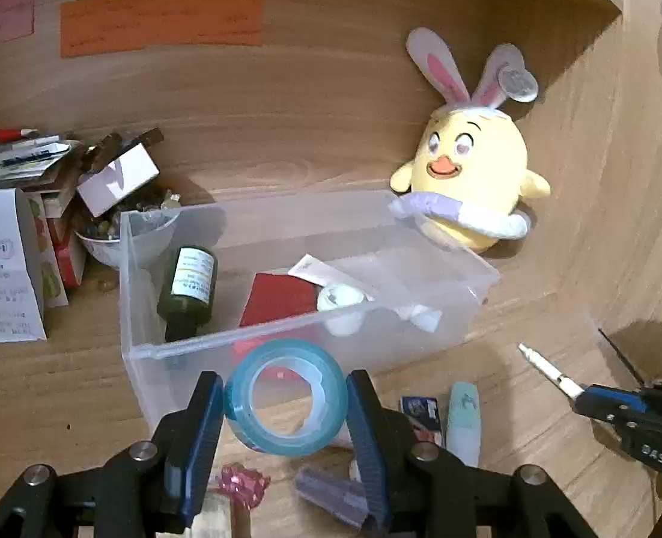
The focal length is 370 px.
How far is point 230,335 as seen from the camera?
17.3 cm

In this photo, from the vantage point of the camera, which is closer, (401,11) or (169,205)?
(169,205)

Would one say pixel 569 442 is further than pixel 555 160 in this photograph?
No

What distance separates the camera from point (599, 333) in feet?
1.13

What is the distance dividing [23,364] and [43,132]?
23.4 centimetres

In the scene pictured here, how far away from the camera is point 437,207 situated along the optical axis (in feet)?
1.24

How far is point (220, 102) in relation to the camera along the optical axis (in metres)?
0.35

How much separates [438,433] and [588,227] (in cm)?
31.6

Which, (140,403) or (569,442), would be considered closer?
(140,403)

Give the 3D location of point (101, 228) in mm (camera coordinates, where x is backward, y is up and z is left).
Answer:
(-282, 39, 202)

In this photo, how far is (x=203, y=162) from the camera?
0.38m

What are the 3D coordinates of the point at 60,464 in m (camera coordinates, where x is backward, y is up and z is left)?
(-0.154, -0.117, 0.160)

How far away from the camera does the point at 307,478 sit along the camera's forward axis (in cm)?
17.2

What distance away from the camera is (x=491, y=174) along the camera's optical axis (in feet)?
1.21

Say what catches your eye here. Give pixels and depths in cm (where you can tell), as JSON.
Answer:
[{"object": "desk", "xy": [15, 441], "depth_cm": 15.4}, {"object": "dark bottle", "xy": [190, 291], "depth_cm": 24.3}, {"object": "blue tape roll", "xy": [286, 402], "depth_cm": 23.1}, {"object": "red card", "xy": [280, 300], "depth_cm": 30.2}, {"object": "clear plastic bin", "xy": [478, 276]}]

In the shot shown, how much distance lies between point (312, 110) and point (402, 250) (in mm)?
192

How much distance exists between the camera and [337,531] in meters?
0.16

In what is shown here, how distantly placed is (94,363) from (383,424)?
23.6cm
